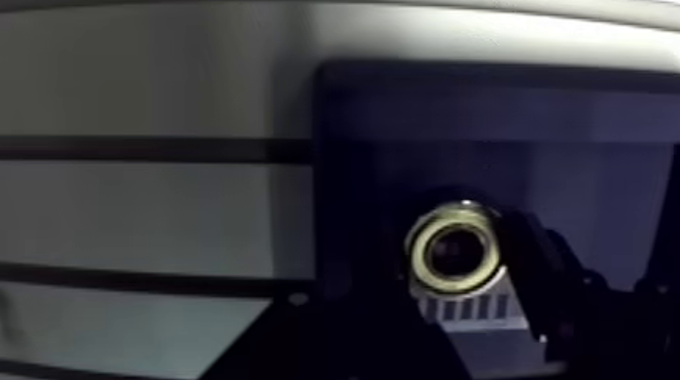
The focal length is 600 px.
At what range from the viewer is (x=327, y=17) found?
0.539ft

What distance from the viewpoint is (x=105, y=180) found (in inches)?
7.28

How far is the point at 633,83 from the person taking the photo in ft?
0.50

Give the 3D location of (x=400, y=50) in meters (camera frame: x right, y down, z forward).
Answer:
(0.017, -0.040, 0.168)

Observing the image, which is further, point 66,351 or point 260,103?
point 66,351

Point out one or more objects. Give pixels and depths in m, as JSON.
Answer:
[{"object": "bearing", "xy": [455, 247], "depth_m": 0.179}]

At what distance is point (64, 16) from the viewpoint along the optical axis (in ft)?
0.53

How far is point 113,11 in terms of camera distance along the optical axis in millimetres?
162

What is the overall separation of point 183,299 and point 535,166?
0.414 feet

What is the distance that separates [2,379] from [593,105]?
0.25 metres

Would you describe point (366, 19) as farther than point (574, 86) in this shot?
Yes

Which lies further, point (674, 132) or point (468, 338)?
point (468, 338)

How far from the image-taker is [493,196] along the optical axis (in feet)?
0.59

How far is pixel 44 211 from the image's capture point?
18.9 cm

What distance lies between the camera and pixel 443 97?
0.467 ft

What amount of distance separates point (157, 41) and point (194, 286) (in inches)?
3.41

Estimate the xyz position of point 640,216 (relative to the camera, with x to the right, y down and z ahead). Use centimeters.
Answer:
(10.0, 0.9, 18.3)
